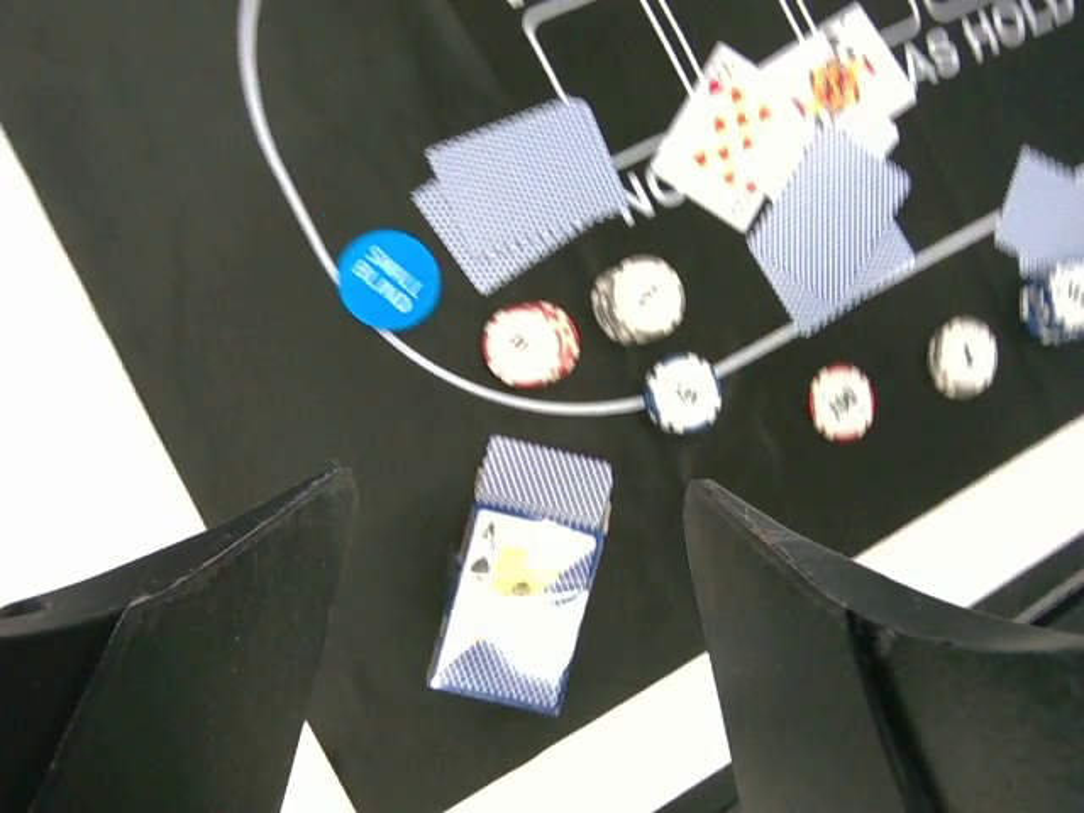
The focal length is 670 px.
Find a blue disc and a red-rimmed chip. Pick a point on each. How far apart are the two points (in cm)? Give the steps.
Blue disc: pixel (390, 275), depth ~ 33.4 cm
Red-rimmed chip: pixel (529, 339), depth ~ 33.4 cm
Gap across the image ~ 7.7 cm
Depth gap = 33.4 - 33.4 = 0.0 cm
Total distance = sqrt(gap across the image**2 + depth gap**2) = sqrt(7.7**2 + 0.0**2) = 7.7 cm
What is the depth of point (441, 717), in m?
0.330
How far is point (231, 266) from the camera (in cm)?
32.7
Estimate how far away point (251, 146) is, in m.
0.332
